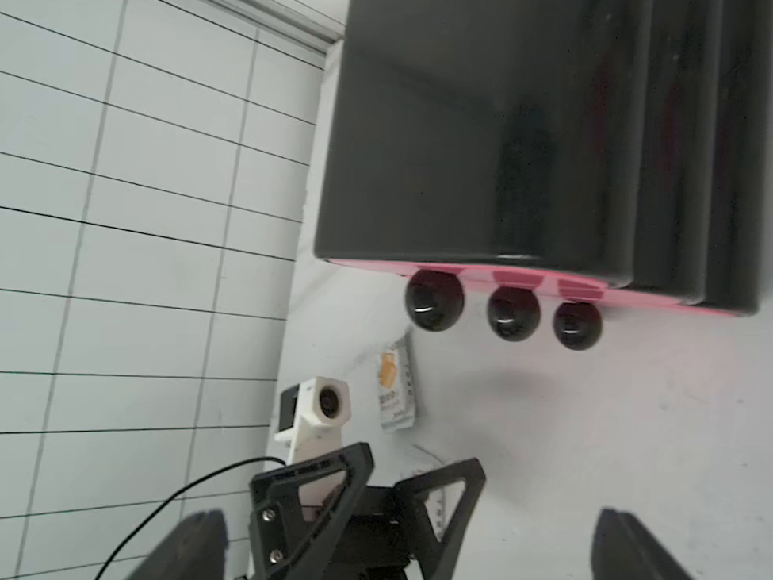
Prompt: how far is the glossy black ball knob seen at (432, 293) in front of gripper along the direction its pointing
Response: approx. 7 in

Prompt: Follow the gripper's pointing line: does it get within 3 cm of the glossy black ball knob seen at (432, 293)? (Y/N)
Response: N

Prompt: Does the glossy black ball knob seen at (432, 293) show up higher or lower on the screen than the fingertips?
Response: higher

